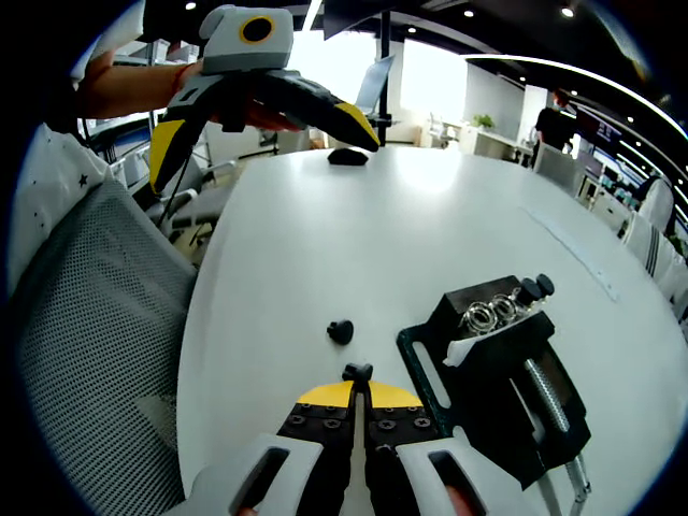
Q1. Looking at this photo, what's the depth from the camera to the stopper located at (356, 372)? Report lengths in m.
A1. 0.126 metres

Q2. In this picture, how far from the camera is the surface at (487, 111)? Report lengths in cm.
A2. 359.3 centimetres

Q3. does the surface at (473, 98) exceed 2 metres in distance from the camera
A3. Yes

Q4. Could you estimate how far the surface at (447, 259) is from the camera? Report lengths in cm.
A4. 24.0 centimetres

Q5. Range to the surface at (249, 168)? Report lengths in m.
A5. 0.502 metres

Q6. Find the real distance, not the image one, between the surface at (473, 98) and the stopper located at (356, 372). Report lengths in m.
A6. 5.809 metres

